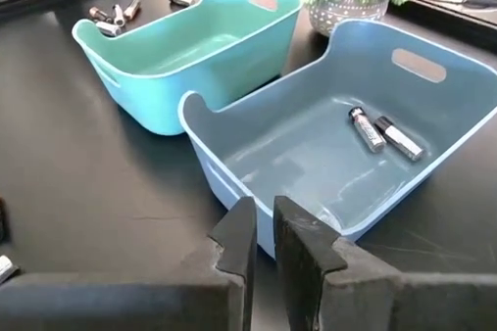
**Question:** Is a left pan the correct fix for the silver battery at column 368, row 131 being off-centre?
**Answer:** no

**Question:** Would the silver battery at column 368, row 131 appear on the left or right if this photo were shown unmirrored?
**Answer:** right

